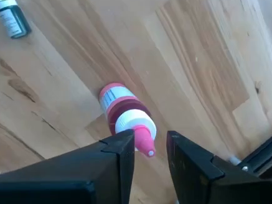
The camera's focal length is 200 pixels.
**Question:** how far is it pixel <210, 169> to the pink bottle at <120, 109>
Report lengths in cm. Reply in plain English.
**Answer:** Going straight from pixel <210, 169> to the pink bottle at <120, 109> covers 9 centimetres.

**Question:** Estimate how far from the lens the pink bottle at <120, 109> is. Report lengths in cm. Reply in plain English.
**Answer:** In this image, the depth of the pink bottle at <120, 109> is roughly 15 centimetres.

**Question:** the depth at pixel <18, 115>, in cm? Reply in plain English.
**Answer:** Pixel <18, 115> has a depth from the camera of 20 centimetres.

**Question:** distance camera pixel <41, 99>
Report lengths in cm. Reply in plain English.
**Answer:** The z-distance from the camera to pixel <41, 99> is 20 centimetres.

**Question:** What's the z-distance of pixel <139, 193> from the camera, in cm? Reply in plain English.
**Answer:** Looking through the camera, pixel <139, 193> is about 27 centimetres away.

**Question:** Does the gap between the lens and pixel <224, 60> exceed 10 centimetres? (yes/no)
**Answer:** yes

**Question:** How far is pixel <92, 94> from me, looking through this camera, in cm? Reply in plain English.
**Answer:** The distance between the camera and pixel <92, 94> comes out to 22 centimetres.

